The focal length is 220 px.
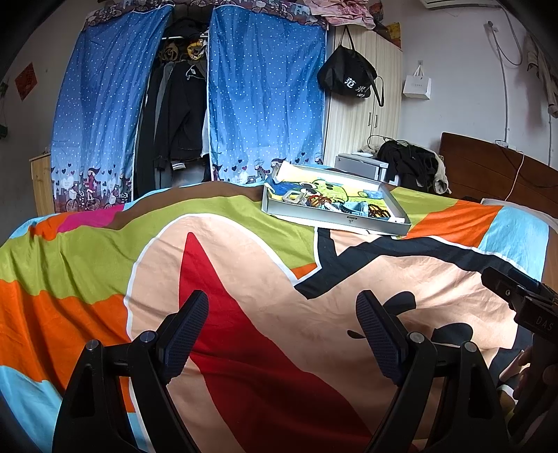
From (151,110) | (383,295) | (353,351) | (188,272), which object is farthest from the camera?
(151,110)

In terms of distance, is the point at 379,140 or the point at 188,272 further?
the point at 379,140

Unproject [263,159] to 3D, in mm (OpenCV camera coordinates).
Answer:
(-93, -409, 1110)

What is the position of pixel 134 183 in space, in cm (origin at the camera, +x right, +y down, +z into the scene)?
(-77.6, -27.5, 92.4)

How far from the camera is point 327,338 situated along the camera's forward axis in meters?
0.244

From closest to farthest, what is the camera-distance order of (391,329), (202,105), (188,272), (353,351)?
(391,329), (353,351), (188,272), (202,105)

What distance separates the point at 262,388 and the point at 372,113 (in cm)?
159.3

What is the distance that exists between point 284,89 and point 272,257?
3.397 ft

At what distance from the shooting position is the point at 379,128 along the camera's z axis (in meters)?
1.291

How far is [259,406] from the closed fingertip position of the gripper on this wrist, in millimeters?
124

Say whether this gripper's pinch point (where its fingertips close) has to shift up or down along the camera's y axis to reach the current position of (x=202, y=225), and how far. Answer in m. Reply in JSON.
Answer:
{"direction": "up", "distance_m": 0.051}

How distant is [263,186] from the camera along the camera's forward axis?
0.624m

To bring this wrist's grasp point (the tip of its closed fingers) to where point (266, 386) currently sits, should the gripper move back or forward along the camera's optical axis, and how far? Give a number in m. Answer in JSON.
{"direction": "forward", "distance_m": 0.041}

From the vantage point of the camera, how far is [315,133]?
3.573ft

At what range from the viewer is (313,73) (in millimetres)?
958

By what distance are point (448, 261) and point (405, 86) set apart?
1588 mm

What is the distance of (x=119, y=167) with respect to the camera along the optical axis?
80.7cm

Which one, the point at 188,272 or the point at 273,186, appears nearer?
the point at 188,272

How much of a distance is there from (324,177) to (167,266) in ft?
1.704

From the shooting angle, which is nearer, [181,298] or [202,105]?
[181,298]

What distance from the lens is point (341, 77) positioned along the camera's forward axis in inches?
36.16

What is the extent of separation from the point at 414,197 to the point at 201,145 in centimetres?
106.3

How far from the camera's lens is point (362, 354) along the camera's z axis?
208 mm

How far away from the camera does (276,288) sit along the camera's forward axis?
337mm

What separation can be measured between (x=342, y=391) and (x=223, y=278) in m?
0.231

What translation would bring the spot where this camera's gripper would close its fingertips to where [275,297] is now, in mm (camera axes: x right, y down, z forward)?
(-7, 64, 194)

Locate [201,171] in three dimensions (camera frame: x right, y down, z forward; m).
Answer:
(-0.493, -0.397, 1.235)
